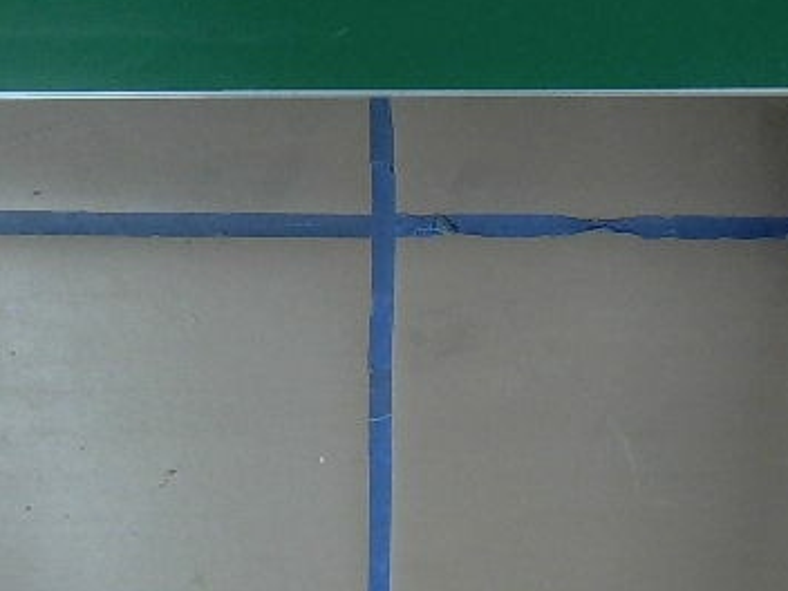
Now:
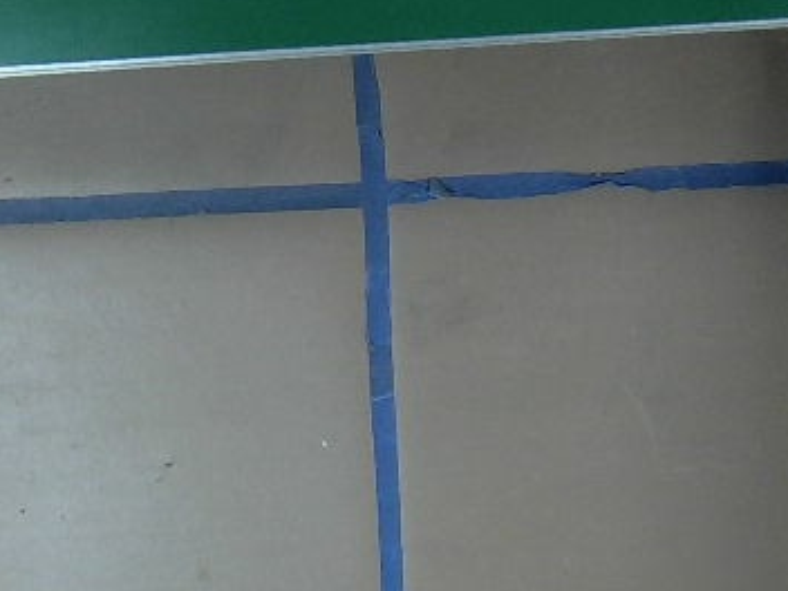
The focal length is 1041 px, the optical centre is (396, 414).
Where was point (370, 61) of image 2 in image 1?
[387, 103]
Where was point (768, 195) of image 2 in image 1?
[755, 249]
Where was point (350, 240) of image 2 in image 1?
[358, 268]
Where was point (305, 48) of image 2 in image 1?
[329, 89]
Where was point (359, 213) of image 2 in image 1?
[368, 243]
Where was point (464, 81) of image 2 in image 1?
[474, 125]
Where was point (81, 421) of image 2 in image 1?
[91, 426]
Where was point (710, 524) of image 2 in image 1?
[685, 557]
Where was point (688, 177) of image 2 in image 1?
[680, 228]
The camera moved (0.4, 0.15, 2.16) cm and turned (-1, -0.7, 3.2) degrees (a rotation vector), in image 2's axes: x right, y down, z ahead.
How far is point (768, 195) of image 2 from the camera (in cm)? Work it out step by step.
Same point in image 1: (755, 249)
Lens distortion: small
Corrected for the turn = (755, 249) rotated by (1, 0.7, -3.2) degrees = (760, 209)
Parallax in y = 209 − 195 = 14 px
Pixels from centre = 209 − 414 = -205 px
Depth = (focal length × move down − pixels from centre × move ahead) / parallax = (1041 × 0.15 − (-205) × 2.16) / 14 = (156.15 − (-442.8)) / 14 = 598.95 / 14 = 42.8 cm
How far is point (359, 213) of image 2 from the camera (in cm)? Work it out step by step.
Same point in image 1: (368, 243)
Lens distortion: small
Corrected for the turn = (368, 243) rotated by (1, 0.7, -3.2) degrees = (371, 226)
Parallax in y = 226 − 213 = 13 px
Pixels from centre = 226 − 414 = -188 px
Depth = (focal length × move down − pixels from centre × move ahead) / parallax = (1041 × 0.15 − (-188) × 2.16) / 13 = (156.15 − (-406.08)) / 13 = 562.23 / 13 = 43.2 cm
